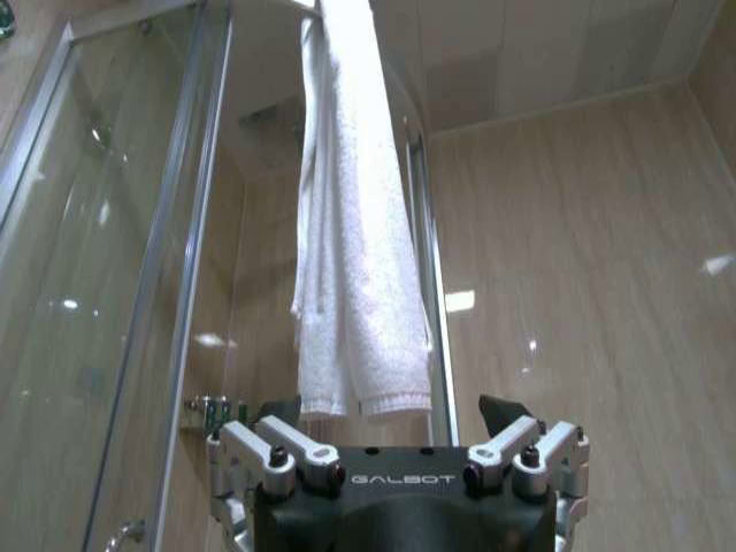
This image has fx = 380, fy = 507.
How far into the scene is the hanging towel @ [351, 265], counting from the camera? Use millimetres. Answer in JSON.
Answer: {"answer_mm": 533}
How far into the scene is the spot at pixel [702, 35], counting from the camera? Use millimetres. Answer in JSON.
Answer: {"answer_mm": 1368}
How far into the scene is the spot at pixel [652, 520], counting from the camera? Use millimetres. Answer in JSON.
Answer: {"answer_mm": 1022}
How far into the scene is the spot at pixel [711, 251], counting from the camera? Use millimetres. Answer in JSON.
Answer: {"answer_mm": 1236}
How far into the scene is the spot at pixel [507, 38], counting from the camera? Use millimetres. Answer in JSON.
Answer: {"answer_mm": 1336}
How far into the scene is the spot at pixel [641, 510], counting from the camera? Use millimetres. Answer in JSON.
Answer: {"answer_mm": 1035}
